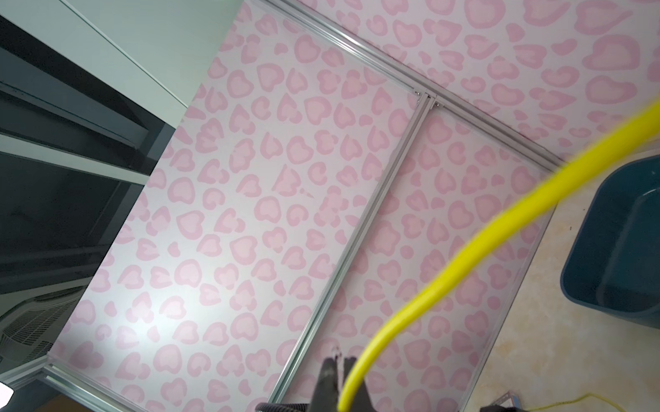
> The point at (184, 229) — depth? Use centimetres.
74.7
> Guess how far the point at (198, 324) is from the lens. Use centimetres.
72.6
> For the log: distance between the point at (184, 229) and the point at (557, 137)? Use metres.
0.960
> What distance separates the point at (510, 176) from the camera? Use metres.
0.752
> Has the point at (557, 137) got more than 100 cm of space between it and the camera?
no
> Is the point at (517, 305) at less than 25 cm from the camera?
no
